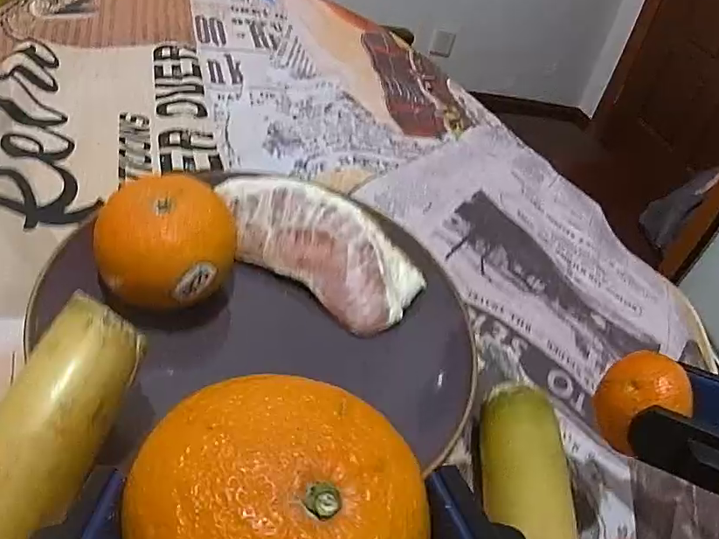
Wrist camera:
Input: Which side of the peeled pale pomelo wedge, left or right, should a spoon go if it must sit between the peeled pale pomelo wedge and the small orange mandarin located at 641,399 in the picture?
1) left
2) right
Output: 2) right
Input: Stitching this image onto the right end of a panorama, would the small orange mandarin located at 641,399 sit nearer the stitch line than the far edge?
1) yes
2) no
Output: 2) no
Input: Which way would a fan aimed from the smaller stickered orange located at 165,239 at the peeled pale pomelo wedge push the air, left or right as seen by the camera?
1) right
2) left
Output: 1) right
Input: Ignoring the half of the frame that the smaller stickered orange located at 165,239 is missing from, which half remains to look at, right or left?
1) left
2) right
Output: 1) left
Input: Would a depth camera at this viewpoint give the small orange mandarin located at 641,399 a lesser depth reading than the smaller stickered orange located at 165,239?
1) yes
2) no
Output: 1) yes
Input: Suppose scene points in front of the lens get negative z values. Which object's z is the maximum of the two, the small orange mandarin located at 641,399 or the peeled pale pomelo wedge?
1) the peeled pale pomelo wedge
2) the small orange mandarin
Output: 2) the small orange mandarin
